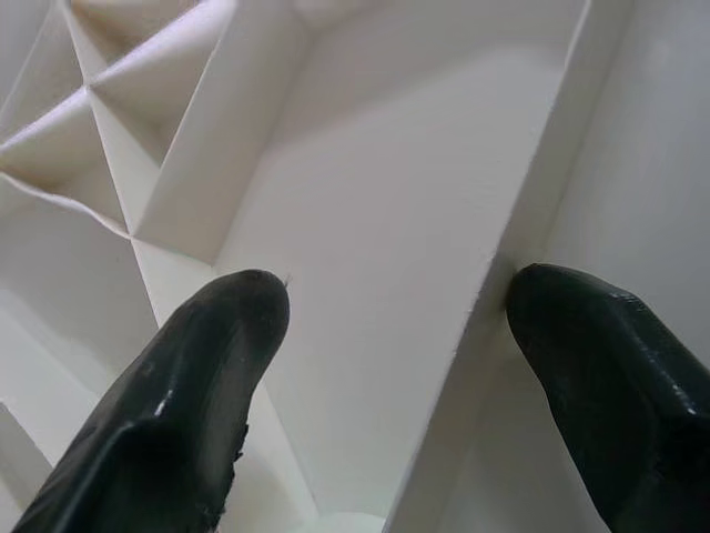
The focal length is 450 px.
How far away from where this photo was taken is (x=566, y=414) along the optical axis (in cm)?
7.8

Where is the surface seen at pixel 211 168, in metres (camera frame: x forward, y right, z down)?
(0.173, -0.057, -0.038)

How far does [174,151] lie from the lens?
16.5cm

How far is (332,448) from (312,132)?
11.0 centimetres

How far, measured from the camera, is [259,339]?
0.276 ft

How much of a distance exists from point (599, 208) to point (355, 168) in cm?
7.5

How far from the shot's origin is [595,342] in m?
0.069

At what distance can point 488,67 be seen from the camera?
0.411ft

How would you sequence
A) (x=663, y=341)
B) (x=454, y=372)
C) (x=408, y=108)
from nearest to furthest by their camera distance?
(x=663, y=341), (x=454, y=372), (x=408, y=108)

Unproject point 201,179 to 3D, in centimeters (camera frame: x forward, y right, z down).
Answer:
(17.2, -6.0, -3.4)

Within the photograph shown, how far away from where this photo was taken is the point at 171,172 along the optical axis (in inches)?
6.56

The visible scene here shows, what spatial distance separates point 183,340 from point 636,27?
123mm

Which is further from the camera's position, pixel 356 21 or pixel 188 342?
pixel 356 21

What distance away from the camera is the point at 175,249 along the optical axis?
0.567 feet

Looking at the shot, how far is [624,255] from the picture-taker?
0.098 meters

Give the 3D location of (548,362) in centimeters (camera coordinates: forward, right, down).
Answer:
(8.3, 3.5, 1.7)

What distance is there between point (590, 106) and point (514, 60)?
2.6cm

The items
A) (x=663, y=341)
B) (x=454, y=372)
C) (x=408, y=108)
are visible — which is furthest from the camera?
(x=408, y=108)

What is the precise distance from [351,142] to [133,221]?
8.5 centimetres

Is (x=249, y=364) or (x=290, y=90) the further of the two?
(x=290, y=90)

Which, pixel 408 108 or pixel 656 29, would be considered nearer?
pixel 656 29

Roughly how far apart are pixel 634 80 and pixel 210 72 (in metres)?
0.132

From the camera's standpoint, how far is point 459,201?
0.120 metres
